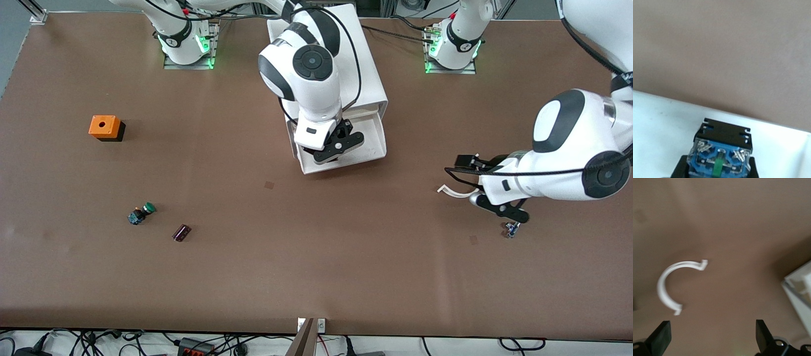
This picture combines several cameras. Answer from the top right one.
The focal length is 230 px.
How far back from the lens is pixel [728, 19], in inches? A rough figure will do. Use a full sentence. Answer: From where the picture was taken, pixel [728, 19] is about 15 in away.
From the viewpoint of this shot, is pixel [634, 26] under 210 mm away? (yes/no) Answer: No
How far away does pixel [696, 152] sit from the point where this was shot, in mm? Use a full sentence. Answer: In this image, the depth of pixel [696, 152] is roughly 136 mm.
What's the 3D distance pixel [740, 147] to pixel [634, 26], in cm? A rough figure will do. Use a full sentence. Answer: Measured point to point, pixel [740, 147] and pixel [634, 26] are 33 cm apart.
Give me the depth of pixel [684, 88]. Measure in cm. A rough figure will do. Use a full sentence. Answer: In this image, the depth of pixel [684, 88] is roughly 39 cm.
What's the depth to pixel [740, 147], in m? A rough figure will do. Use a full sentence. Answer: Relative to the camera, pixel [740, 147] sits at a depth of 0.13 m.
